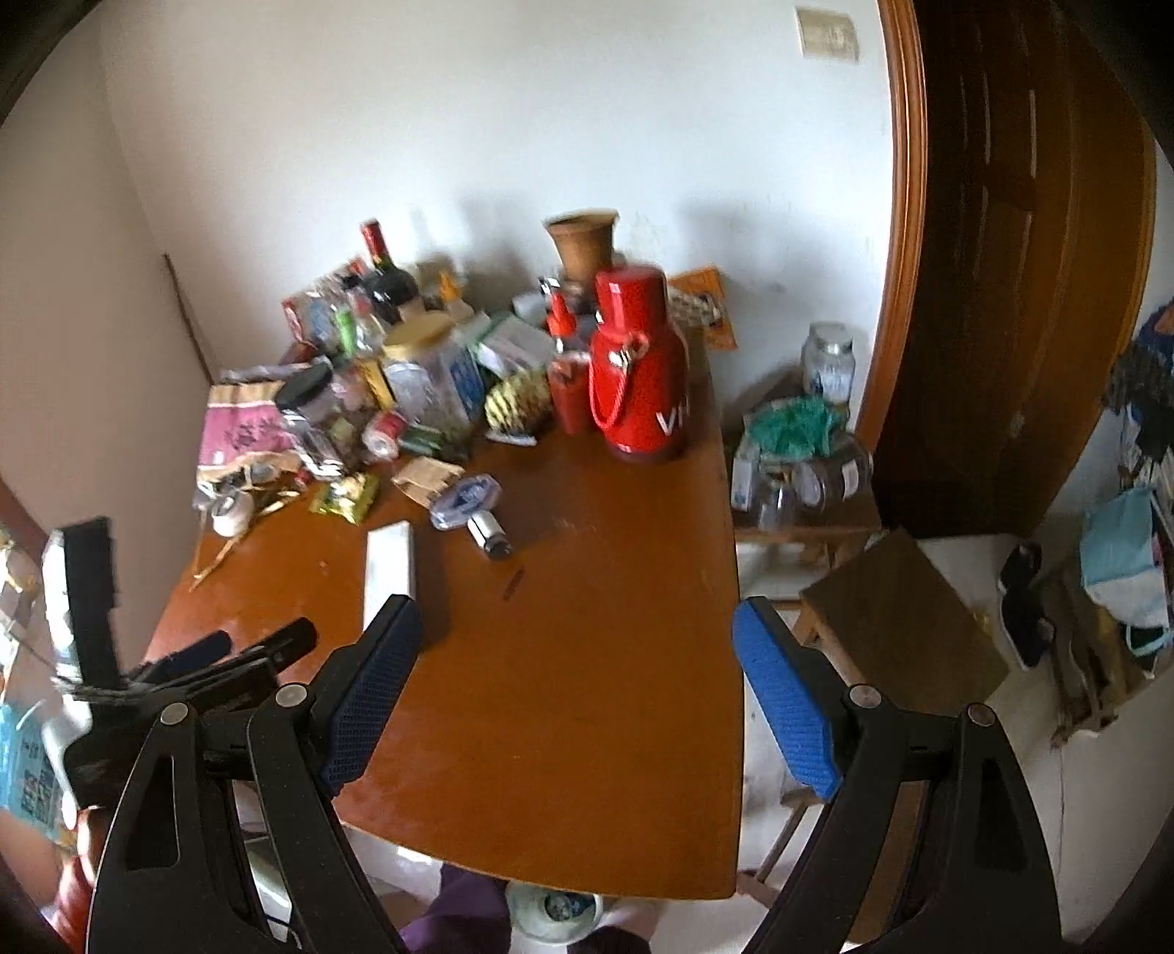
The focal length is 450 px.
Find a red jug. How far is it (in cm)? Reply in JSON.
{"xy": [637, 349], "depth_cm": 38.8}
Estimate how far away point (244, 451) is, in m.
0.579
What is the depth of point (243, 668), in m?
0.136
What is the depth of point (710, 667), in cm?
31.4
